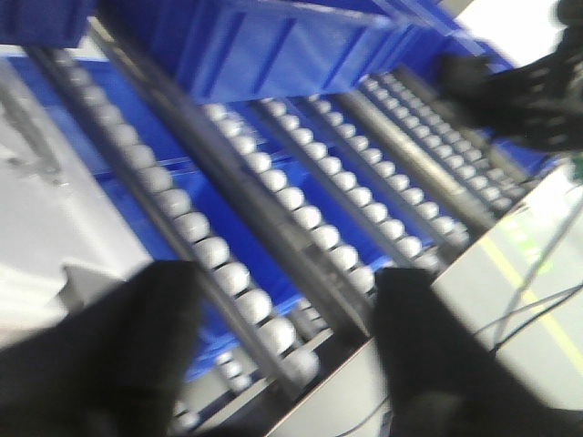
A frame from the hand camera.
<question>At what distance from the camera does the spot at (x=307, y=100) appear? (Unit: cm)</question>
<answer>85.9</answer>
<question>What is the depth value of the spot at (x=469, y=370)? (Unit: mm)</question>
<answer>78</answer>
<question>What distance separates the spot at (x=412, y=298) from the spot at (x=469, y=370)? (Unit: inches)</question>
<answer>1.1</answer>
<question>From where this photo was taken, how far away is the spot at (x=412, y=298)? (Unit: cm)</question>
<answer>10.4</answer>
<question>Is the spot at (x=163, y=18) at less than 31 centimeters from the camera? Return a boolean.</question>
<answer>False</answer>
